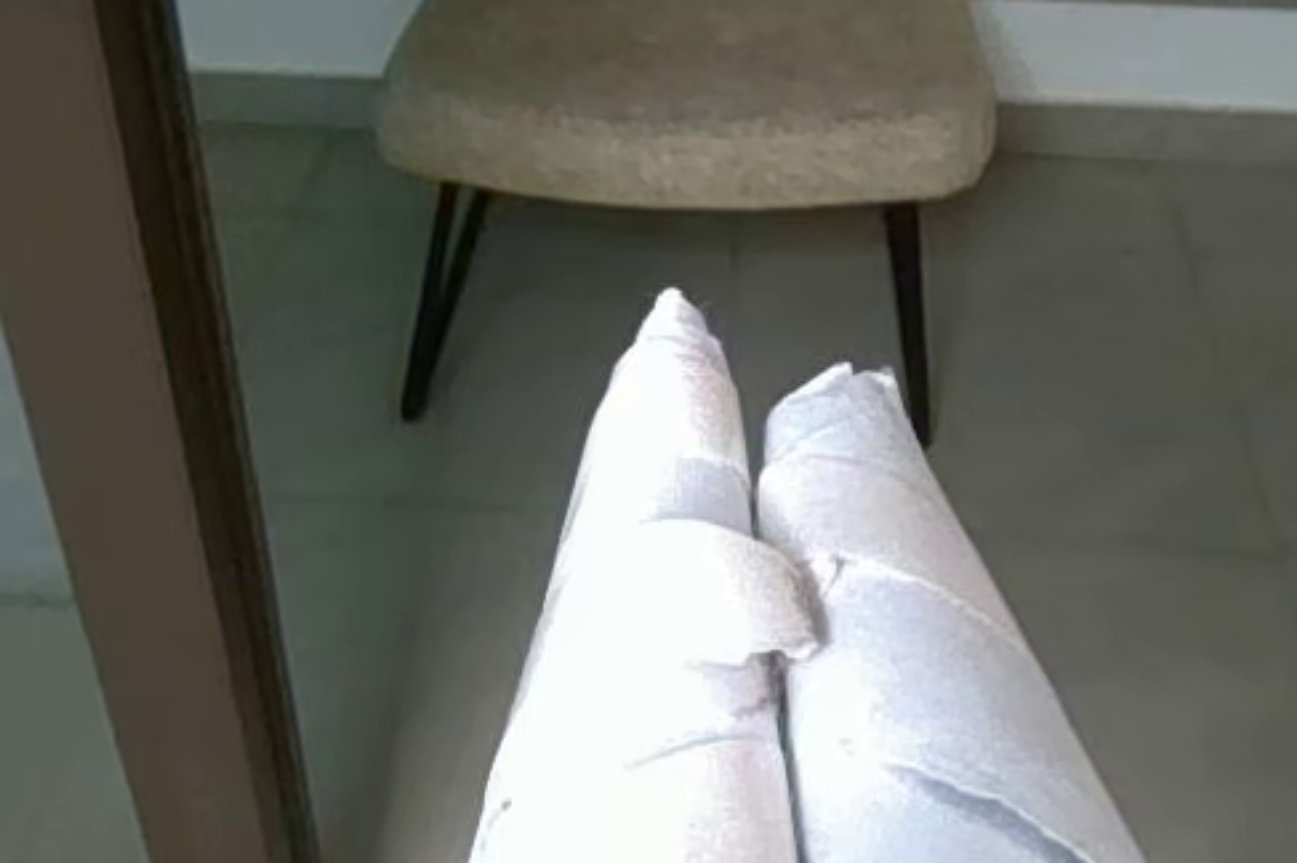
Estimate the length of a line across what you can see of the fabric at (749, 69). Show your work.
True size ~ 62.1 cm
Edges: (393, 62), (990, 75)
Apparent size = sqrt((990 - 393)**2 + (75 - 62)**2) = 597 px
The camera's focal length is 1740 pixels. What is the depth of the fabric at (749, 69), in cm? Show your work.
Depth = focal length * true size / apparent size = 1740 * 62.1 / 597 = 181.0 cm
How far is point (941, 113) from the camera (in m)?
1.734
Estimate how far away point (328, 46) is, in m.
2.417
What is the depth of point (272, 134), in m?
2.341
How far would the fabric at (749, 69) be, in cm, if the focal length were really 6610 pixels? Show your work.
Depth = focal length * true size / apparent size = 6610 * 62.1 / 597 = 687.6 cm
